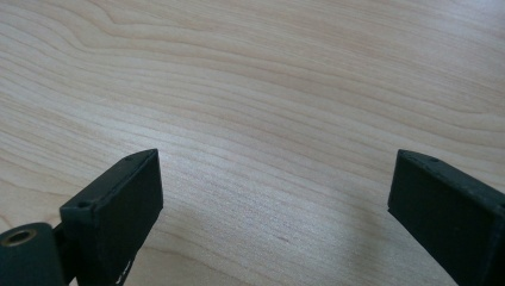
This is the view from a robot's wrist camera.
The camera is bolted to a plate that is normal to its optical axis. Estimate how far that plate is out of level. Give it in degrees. 27
